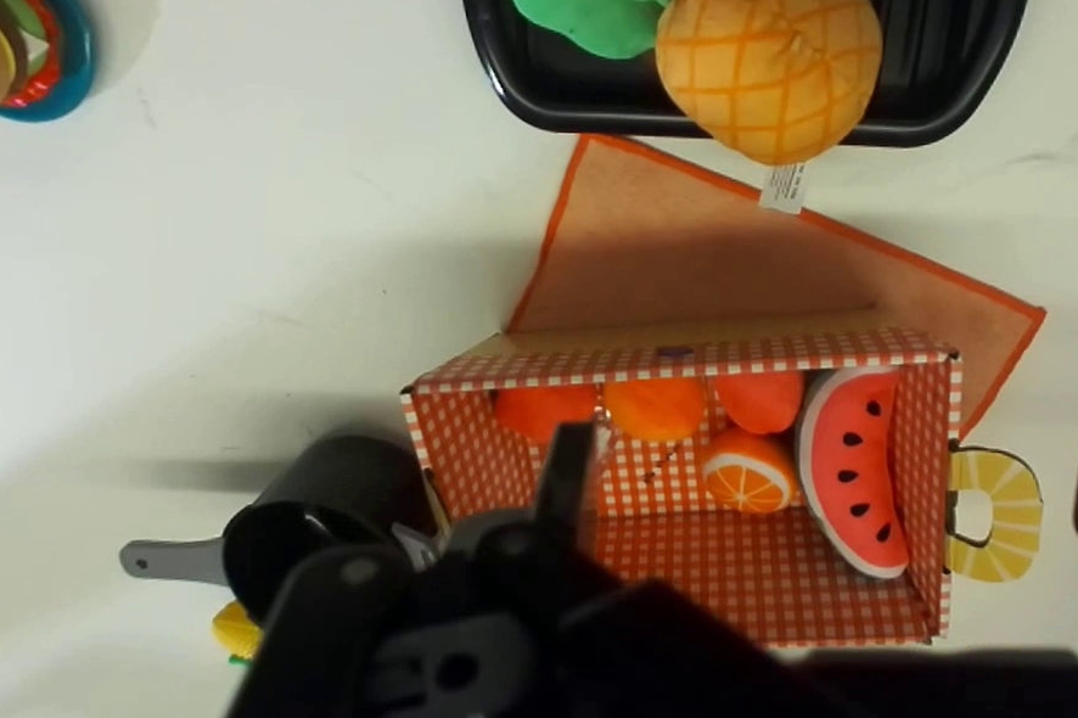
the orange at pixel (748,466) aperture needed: 0.056 metres
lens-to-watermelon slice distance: 0.468 metres
